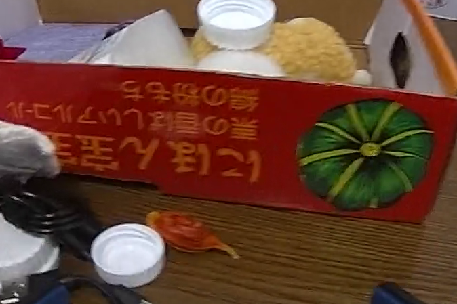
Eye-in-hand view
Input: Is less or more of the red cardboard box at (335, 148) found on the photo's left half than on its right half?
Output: less
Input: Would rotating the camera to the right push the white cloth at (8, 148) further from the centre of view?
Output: yes
